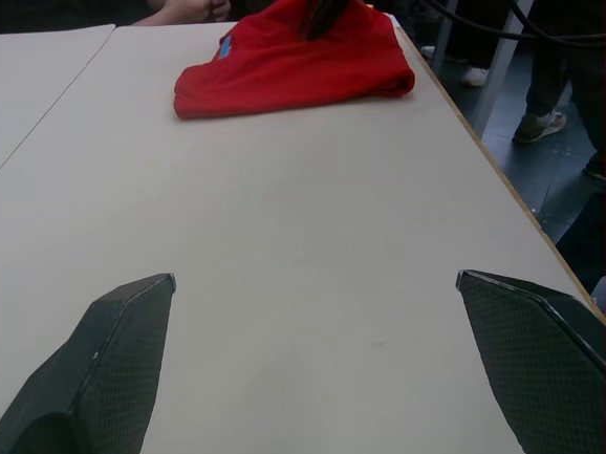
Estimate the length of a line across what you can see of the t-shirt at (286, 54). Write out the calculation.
Real span ≈ 21.7 cm
Opposite edges: (197, 65), (397, 41)
Apparent span = √((397 − 197)² + (65 − 41)²) = 201 px
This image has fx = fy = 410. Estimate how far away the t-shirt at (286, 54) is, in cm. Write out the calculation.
Distance from the camera = focal length × real span / apparent span = 410 × 21.7 / 201 = 44.3 cm
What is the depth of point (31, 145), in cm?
38.1
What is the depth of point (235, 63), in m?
0.424
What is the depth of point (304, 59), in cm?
43.0
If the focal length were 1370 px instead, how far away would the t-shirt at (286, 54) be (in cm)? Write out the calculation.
Distance from the camera = focal length × real span / apparent span = 1370 × 21.7 / 201 = 147.9 cm
